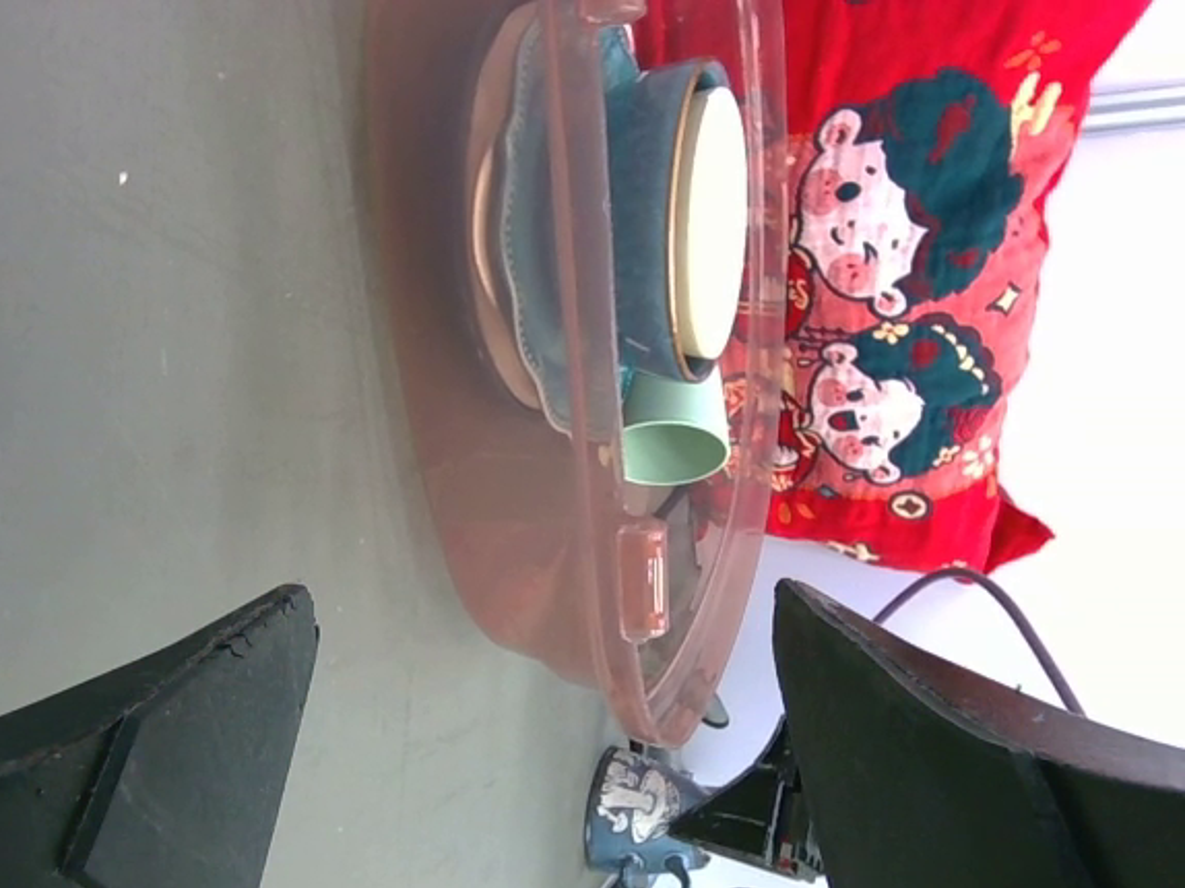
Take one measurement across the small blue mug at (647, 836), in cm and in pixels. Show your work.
True span: about 9.3 cm
Opposite edges: (587, 813), (706, 860)
Span in pixels = sqrt((706 - 587)^2 + (860 - 813)^2) = 128 px
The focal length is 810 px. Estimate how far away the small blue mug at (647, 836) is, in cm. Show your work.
Depth = focal length * true span / span in pixels = 810 * 9.3 / 128 = 58.9 cm
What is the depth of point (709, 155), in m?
0.331
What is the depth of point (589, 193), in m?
0.231
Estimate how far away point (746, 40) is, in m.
0.470
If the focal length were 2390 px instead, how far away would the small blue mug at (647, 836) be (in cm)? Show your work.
Depth = focal length * true span / span in pixels = 2390 * 9.3 / 128 = 173.6 cm
